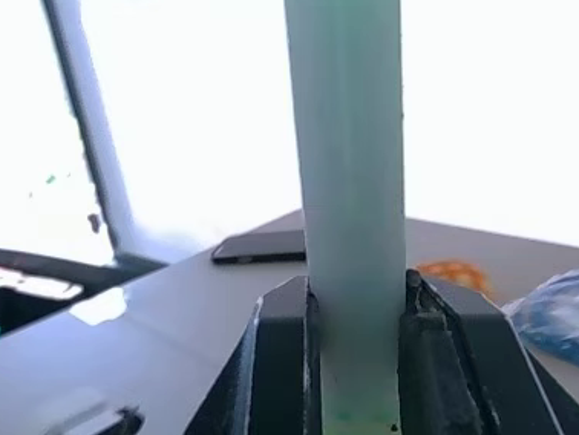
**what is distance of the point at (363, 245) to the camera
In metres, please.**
0.09 meters.

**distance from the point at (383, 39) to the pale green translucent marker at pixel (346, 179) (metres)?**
0.02 meters.

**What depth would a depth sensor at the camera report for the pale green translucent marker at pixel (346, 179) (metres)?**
0.08 meters.

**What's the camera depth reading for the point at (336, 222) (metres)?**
0.09 meters.

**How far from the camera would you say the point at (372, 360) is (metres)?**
0.09 meters.

